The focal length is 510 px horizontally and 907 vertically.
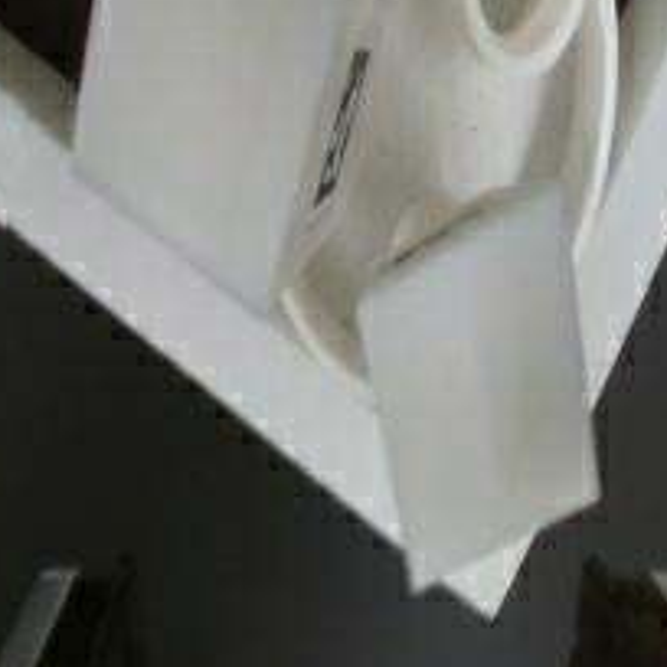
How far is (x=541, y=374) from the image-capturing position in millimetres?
92

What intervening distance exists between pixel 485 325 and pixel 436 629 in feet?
0.48

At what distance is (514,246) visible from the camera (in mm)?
87

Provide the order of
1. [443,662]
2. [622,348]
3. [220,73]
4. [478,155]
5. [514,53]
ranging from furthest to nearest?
[443,662], [622,348], [478,155], [514,53], [220,73]

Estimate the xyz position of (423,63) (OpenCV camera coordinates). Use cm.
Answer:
(2.8, -4.7, 16.1)

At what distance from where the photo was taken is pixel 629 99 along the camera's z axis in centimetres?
15.1

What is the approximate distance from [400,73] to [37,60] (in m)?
0.12

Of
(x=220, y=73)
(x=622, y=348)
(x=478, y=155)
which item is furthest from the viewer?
(x=622, y=348)

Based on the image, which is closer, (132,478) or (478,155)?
(478,155)

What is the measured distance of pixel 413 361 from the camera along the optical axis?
0.09m

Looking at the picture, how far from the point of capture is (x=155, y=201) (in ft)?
0.29

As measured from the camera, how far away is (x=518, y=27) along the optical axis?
0.16 meters

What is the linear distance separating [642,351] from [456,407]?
13.3cm

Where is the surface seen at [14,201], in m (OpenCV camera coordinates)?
(-0.092, -0.021, 0.148)

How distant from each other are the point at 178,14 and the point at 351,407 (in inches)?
3.78

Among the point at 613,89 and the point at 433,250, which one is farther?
the point at 613,89

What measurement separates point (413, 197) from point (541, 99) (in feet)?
0.14

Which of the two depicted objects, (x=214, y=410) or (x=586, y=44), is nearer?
(x=586, y=44)

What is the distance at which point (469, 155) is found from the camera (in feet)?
0.55

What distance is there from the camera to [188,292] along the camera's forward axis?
15.4 centimetres

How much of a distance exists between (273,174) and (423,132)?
9.0cm

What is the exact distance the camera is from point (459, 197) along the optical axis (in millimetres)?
169

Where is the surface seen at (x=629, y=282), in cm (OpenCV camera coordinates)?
(8.7, -0.8, 15.3)
